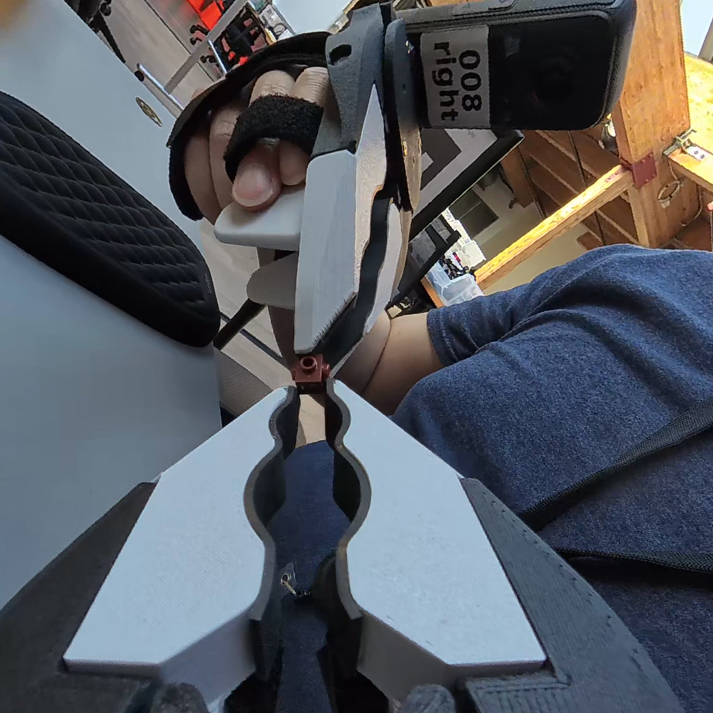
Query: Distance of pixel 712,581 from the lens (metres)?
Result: 0.193 metres.
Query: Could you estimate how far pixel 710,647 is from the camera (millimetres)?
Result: 174 millimetres.
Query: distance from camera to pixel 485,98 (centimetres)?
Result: 23.9 centimetres.
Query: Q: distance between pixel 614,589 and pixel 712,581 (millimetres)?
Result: 35 millimetres.
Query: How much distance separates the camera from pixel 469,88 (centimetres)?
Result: 23.9 centimetres.
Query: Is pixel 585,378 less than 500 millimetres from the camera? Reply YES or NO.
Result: YES.
